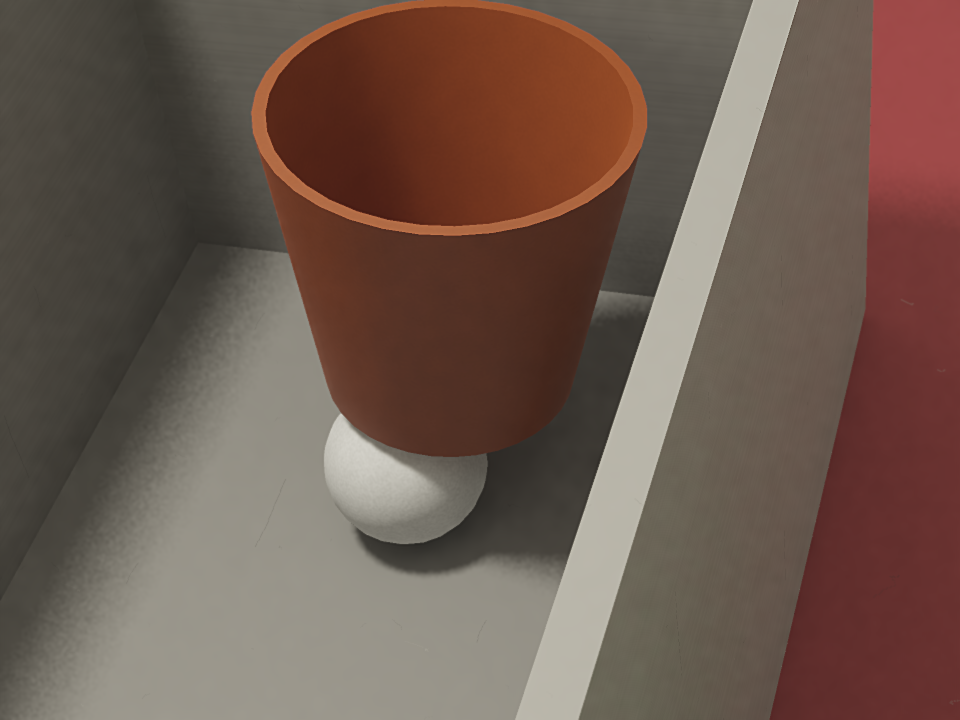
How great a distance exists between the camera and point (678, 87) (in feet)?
1.723

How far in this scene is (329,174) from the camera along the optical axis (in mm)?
498

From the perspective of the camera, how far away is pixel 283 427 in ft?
1.836

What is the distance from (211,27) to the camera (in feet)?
1.821

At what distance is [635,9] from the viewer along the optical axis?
51.2 centimetres

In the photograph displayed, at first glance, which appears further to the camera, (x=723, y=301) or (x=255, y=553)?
(x=255, y=553)

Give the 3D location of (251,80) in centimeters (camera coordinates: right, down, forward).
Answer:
(-6.1, -7.4, 56.4)

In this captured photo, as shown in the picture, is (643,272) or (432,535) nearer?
(432,535)

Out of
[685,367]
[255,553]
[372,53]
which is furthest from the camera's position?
[255,553]

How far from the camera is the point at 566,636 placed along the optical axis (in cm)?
29.2

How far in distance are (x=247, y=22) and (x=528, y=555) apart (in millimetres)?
156

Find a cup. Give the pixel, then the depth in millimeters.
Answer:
(449, 155), 512 millimeters

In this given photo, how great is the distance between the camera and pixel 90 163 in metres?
0.545

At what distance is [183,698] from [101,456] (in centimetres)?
8.6

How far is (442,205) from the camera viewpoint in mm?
519

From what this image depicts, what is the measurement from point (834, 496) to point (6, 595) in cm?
20.8

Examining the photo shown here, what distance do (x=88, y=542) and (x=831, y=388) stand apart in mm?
190

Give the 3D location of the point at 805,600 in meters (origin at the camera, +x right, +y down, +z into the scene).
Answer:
(0.078, 0.058, 0.508)
